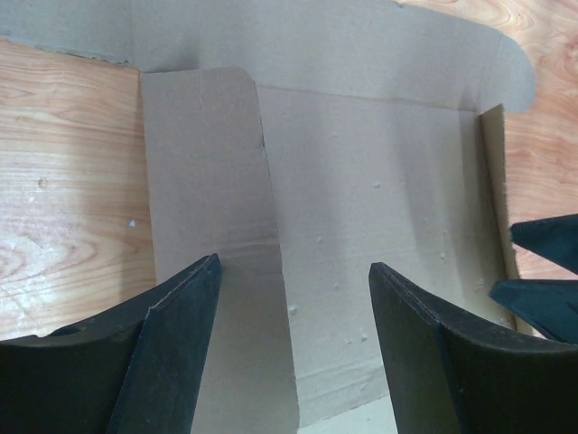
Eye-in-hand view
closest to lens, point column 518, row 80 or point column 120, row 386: point column 120, row 386
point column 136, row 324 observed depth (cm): 8
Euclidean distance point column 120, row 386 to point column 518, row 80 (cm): 36
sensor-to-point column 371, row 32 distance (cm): 22
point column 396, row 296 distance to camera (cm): 11
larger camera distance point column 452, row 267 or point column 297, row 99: point column 452, row 267
